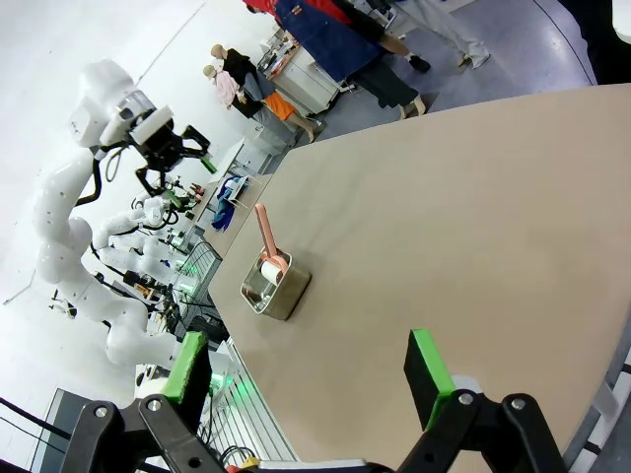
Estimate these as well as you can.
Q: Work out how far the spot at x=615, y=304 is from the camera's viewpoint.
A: Looking through the camera, the spot at x=615, y=304 is about 222 millimetres away.
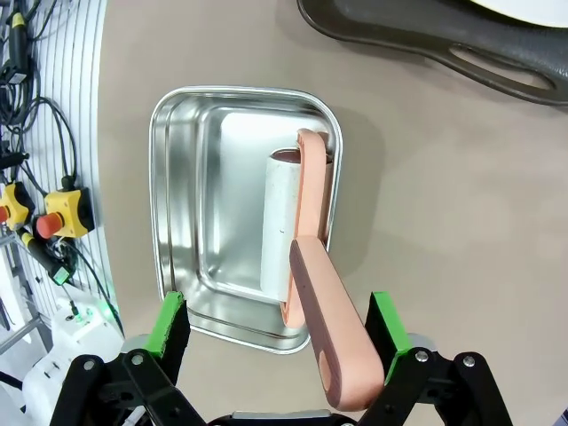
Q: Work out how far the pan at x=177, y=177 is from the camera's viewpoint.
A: Looking through the camera, the pan at x=177, y=177 is about 237 millimetres away.
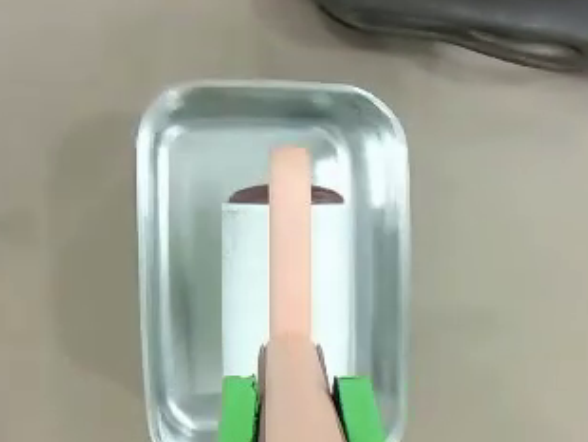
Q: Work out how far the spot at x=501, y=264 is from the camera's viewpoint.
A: Looking through the camera, the spot at x=501, y=264 is about 406 millimetres away.
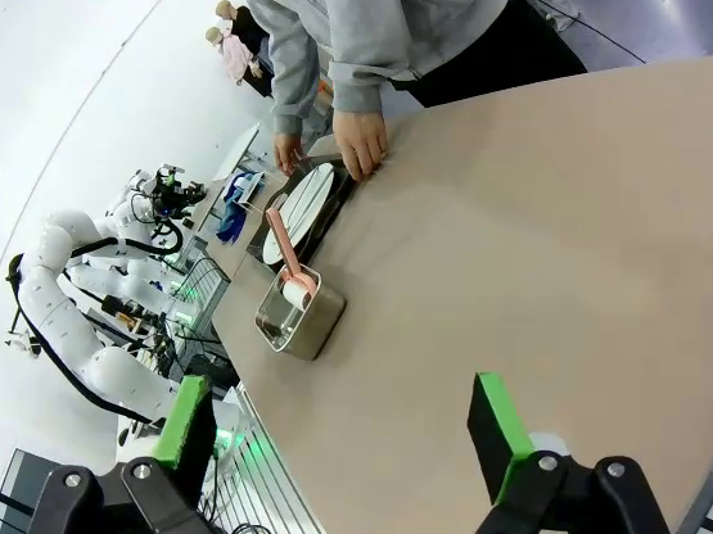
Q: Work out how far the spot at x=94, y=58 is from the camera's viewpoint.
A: Looking through the camera, the spot at x=94, y=58 is about 3744 millimetres away.
